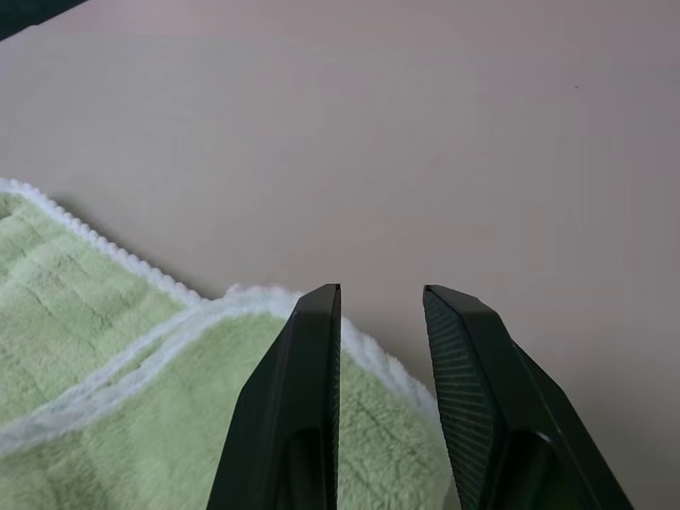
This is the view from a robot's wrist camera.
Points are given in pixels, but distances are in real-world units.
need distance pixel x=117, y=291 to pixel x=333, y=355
It comes to 15.7 cm.
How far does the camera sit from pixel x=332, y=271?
Around 17.9 cm.
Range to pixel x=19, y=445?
The depth is 14.2 cm.
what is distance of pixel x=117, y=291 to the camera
Depth: 19.0 cm.
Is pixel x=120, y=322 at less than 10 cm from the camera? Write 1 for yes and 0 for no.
0
